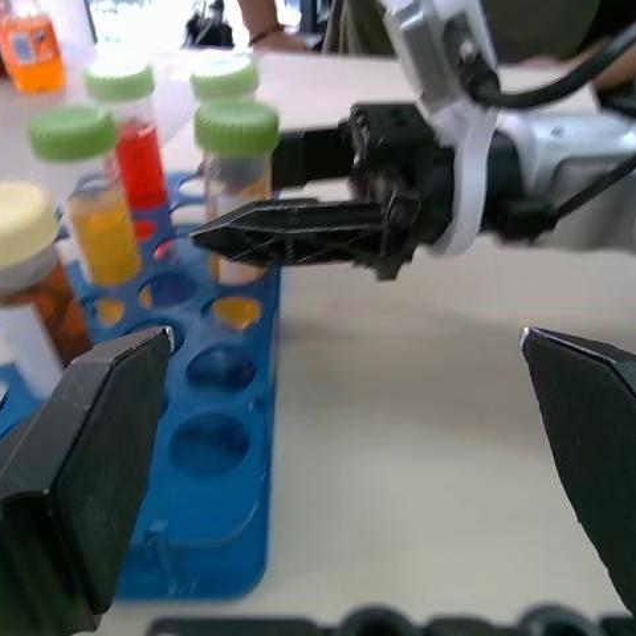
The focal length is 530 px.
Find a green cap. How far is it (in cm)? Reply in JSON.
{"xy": [69, 133], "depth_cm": 20.7}
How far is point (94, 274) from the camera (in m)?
0.252
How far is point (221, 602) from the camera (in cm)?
19.4
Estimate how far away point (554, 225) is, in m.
0.224
